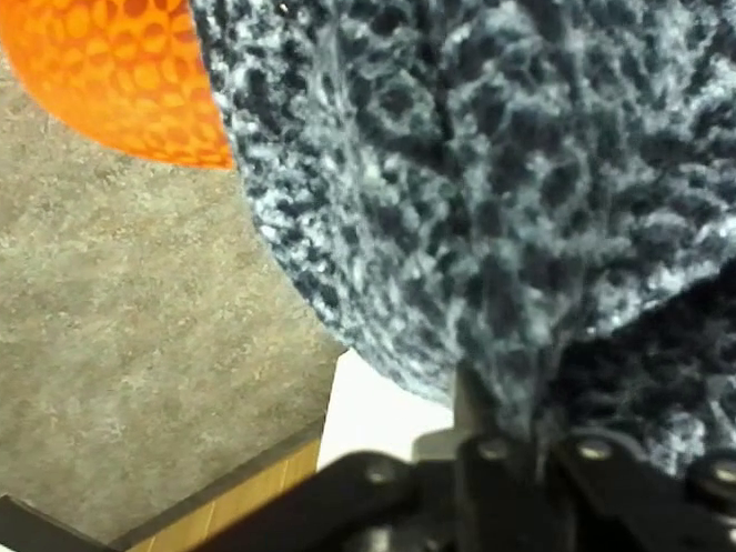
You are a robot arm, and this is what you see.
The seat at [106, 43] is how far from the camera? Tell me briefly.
Approximately 0.36 meters.
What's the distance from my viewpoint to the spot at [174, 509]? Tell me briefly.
Close to 2.59 meters.
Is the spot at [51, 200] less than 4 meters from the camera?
Yes
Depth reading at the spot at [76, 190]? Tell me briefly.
The camera is 1.72 meters from the spot at [76, 190].
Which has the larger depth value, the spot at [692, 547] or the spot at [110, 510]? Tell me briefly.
The spot at [110, 510] lies farther out.
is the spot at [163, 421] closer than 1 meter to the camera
No
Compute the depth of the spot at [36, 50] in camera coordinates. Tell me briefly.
0.38 meters.
